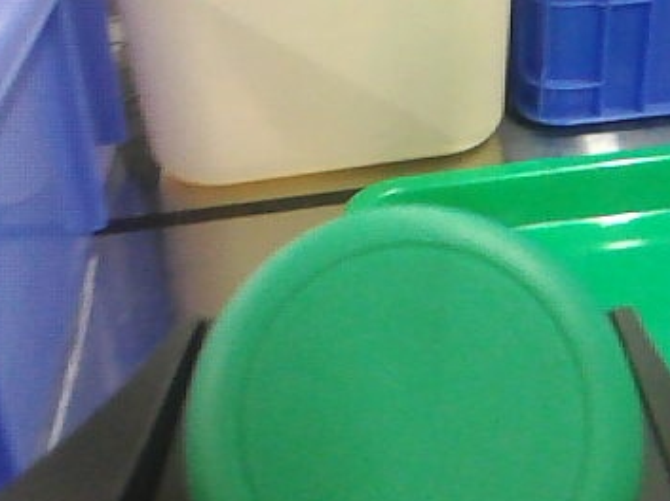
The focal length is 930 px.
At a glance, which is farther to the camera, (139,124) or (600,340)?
(139,124)

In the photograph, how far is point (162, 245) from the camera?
52.7 cm

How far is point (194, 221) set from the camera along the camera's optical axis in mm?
545

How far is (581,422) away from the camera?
3.05 inches

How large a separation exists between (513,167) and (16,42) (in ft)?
0.866

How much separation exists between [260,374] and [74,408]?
0.366 metres

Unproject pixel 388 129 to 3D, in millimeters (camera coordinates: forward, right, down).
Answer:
(558, 31, -72)

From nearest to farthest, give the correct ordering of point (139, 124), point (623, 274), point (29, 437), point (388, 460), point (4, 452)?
point (388, 460) < point (4, 452) < point (29, 437) < point (623, 274) < point (139, 124)

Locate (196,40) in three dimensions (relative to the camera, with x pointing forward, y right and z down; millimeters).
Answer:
(512, -76, -115)

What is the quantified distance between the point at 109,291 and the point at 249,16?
0.532ft

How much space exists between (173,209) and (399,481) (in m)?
0.491

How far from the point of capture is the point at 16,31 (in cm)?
35.9

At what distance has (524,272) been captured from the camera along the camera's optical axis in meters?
0.085

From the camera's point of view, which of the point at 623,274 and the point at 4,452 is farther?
the point at 623,274

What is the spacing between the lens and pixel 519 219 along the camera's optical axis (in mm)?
506

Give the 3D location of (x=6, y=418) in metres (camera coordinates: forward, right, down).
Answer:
(0.350, -0.114, 0.057)

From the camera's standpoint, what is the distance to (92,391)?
0.435 meters

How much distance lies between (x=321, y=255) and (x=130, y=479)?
25mm

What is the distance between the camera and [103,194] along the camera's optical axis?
22.68 inches

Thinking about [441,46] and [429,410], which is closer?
[429,410]

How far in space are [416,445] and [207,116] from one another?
0.478 metres

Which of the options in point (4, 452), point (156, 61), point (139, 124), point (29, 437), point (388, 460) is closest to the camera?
point (388, 460)

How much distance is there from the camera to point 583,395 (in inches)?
3.09
